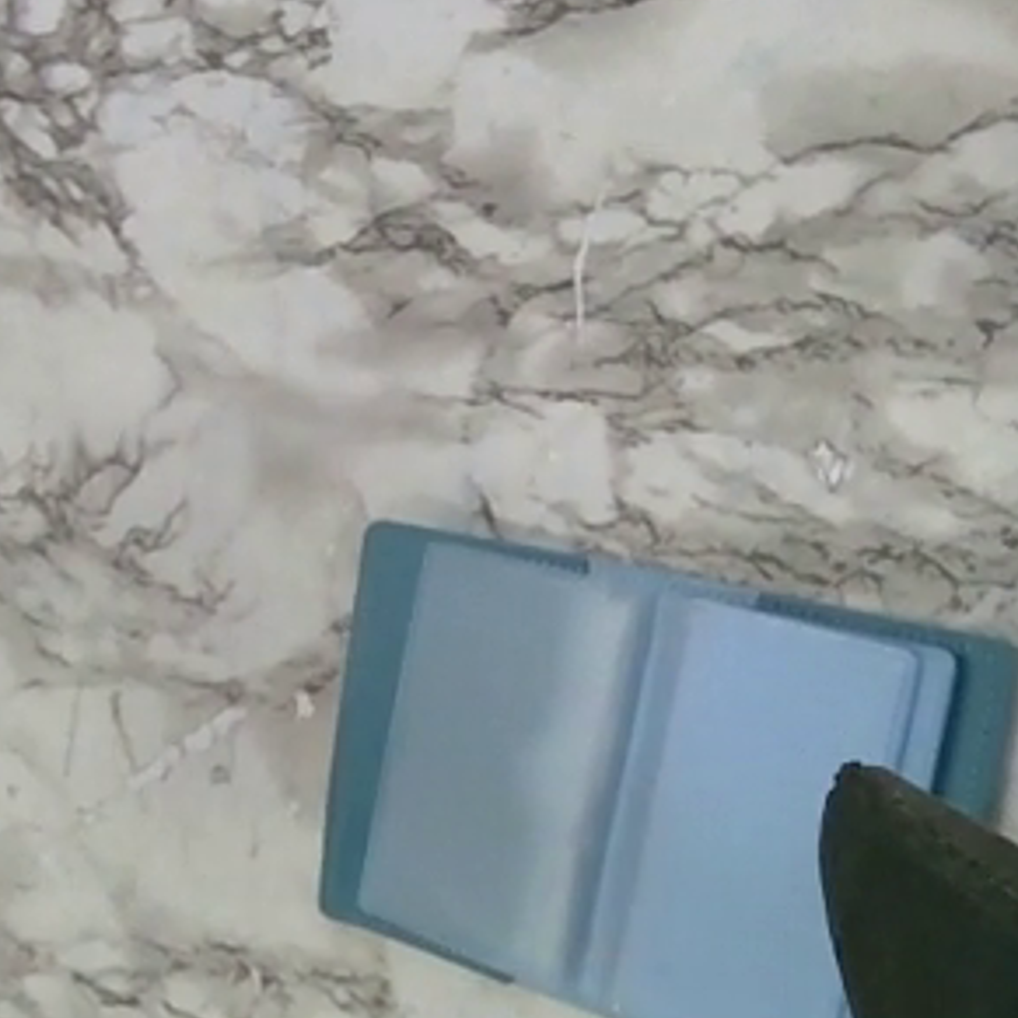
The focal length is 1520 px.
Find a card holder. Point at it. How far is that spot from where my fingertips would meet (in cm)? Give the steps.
Where the fingertips would meet: pixel (377, 798), depth ≈ 14.9 cm
Card holder: pixel (613, 715), depth ≈ 35.7 cm
Ahead = object depth - fingertip depth = 35.7 - 14.9 = 20.8 cm
Right of the fingertips ≈ 4.8 cm
Down from the fingertips ≈ 0.7 cm
Straight-line distance = √(ahead² + right² + down²) = √(20.8² + 4.8² + 0.7²) = 21.4 cm
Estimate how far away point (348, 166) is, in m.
0.419
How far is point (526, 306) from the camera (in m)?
0.380
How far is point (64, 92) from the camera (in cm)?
49.7
